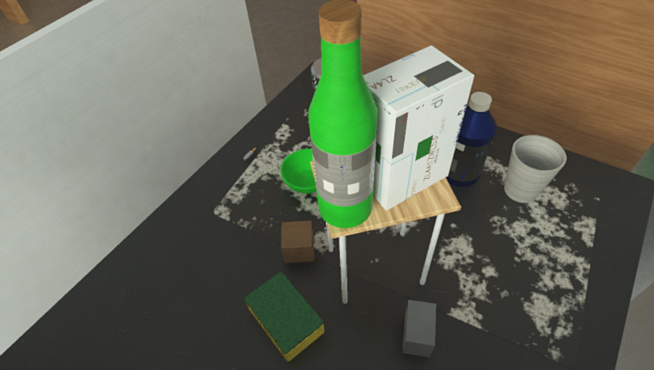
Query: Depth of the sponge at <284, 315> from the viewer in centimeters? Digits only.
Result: 57.3
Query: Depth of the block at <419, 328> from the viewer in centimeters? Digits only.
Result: 54.3
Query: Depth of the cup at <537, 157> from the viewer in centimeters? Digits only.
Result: 70.2
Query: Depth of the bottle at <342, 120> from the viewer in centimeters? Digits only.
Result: 34.5
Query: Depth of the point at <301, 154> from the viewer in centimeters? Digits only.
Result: 76.7
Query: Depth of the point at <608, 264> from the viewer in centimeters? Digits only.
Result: 63.6
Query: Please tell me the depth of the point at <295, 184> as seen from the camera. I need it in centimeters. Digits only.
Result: 75.5
